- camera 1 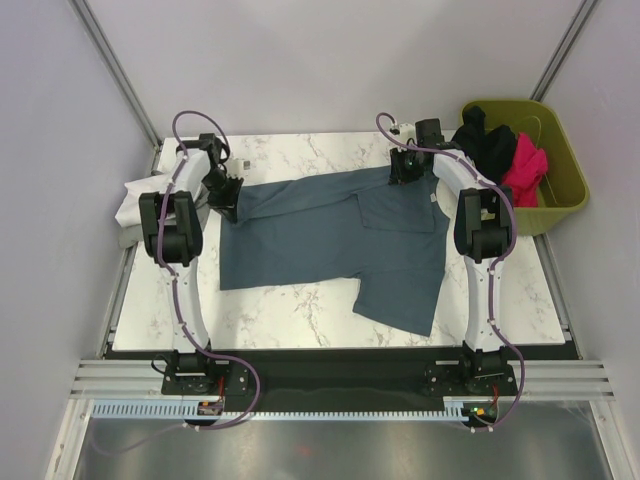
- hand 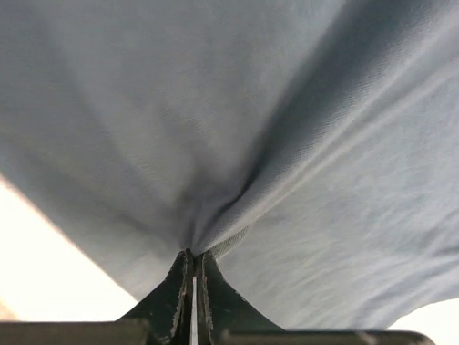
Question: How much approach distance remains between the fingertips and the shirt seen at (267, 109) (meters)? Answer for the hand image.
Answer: 0.031 meters

